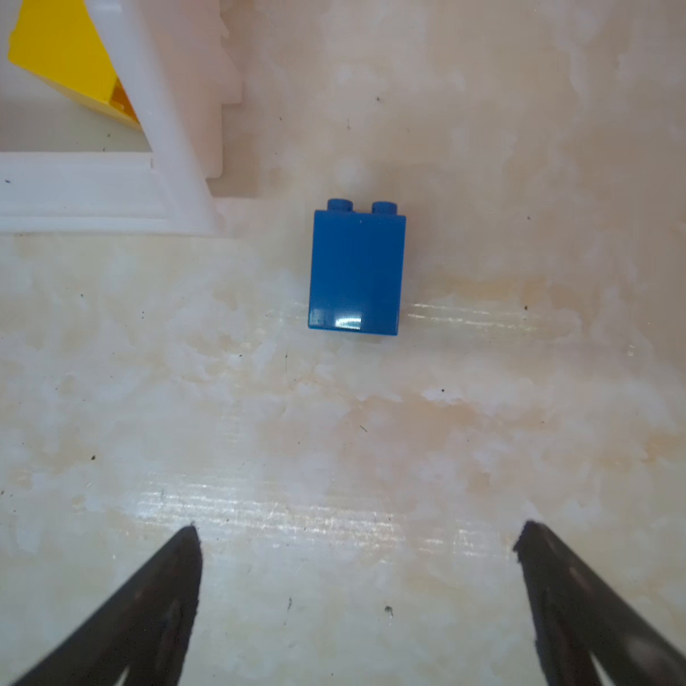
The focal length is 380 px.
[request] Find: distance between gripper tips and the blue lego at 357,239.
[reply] 8.7cm
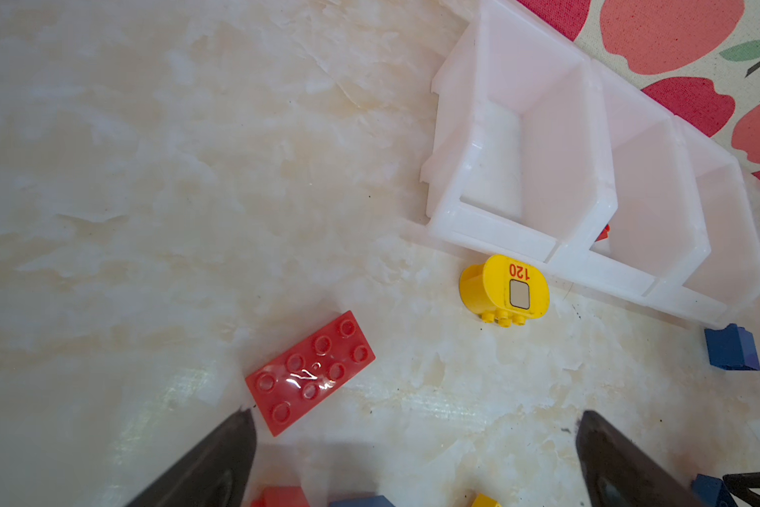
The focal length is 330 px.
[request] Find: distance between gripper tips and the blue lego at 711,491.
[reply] 36.7cm
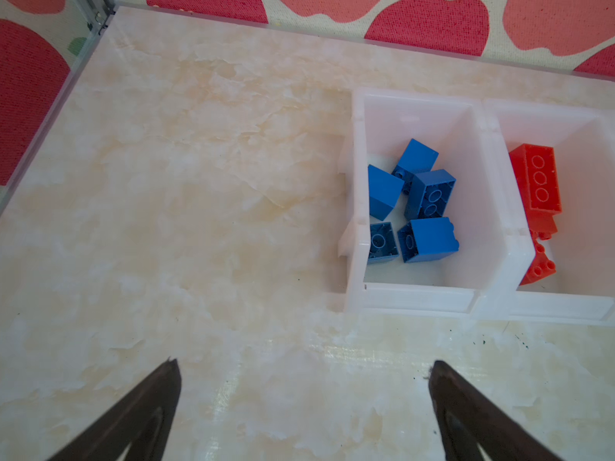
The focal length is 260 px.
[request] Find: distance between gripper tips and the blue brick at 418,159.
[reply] 23.9cm
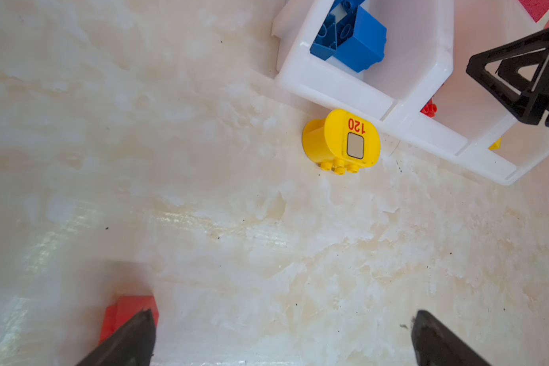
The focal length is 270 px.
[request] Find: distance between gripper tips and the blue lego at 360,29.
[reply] 22.8cm
